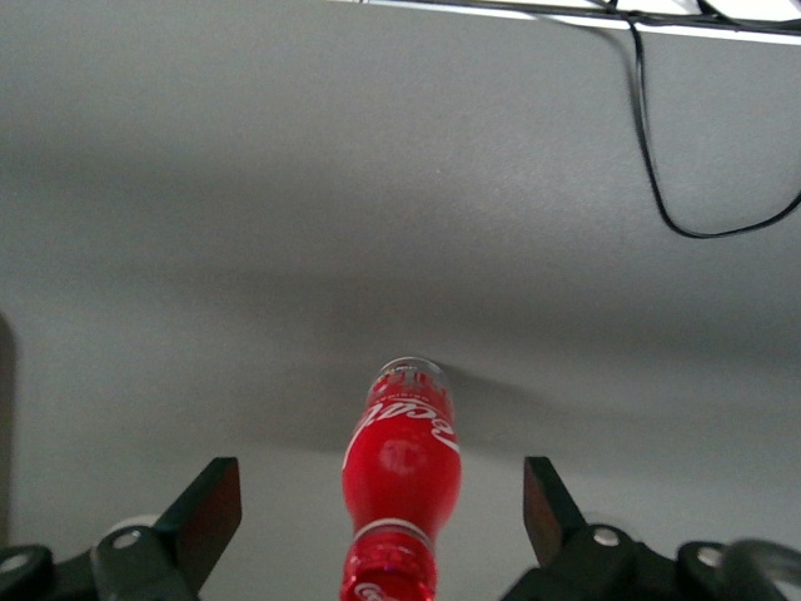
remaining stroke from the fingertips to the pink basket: Can't see any pink basket
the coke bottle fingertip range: 2.7 centimeters
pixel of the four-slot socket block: Can't see any four-slot socket block
